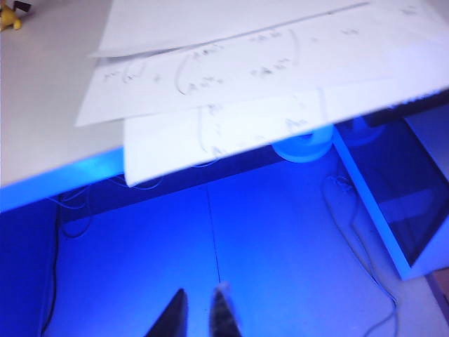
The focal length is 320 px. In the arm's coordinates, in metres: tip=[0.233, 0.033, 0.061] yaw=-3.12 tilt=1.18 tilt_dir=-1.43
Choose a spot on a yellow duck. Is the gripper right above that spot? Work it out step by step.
Yellow duck: pixel (8, 17)
Spot straight below the gripper: (236, 318)
Gap right in the image ≈ -0.239 m
Gap up in the image ≈ 0.287 m
Image right, in the arm's axes = (cos(yaw), sin(yaw)) = (cos(-3.12), sin(-3.12)) = (-1.000, -0.022)
Image up, in the arm's axes = (-sin(yaw), cos(yaw)) = (0.022, -1.000)
Move = gap right × image right + gap up × image up = -0.239 × (-1.000, -0.022) + 0.287 × (0.022, -1.000) = (0.245, -0.282) m
Target = tip + move = (0.233, 0.033) + (0.245, -0.282) = (0.478, -0.249) m
Distance to move = √(0.245² + (-0.282)²) = 0.374 m
Lined up (within 0.02 m)? 0.374 ≥ 0.02, so no
